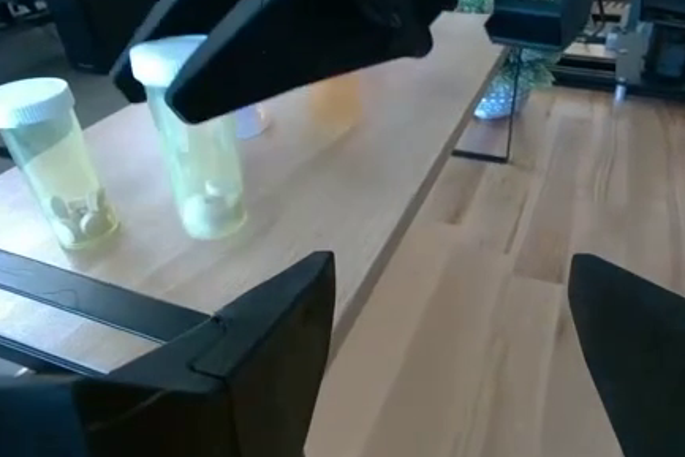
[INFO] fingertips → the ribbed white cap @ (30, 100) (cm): 16.3
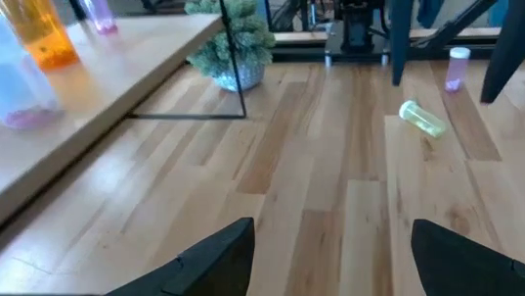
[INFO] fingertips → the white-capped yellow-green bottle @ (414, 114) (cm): 35.8
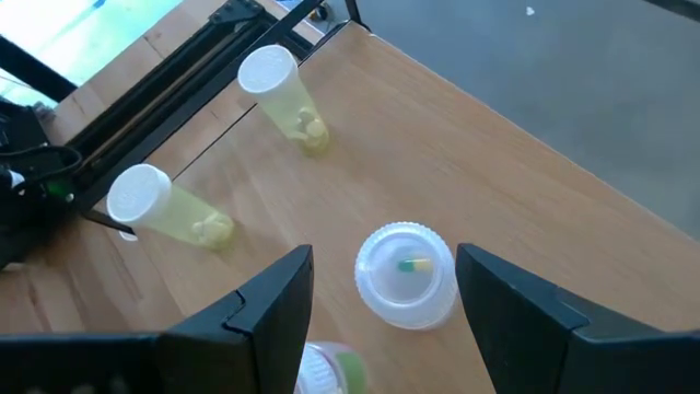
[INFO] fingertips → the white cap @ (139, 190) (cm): 11.1
